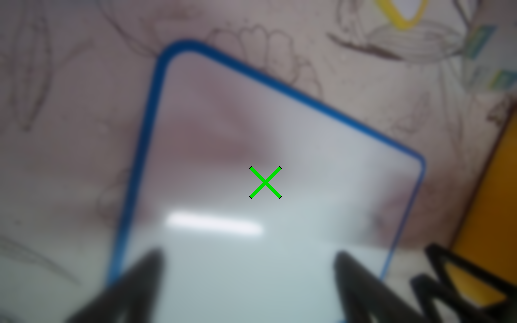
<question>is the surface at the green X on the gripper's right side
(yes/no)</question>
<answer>Yes.</answer>
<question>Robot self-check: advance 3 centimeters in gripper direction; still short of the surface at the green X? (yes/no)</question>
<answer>Yes.</answer>
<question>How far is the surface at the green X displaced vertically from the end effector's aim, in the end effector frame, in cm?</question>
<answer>Go 0.7 centimeters up.</answer>
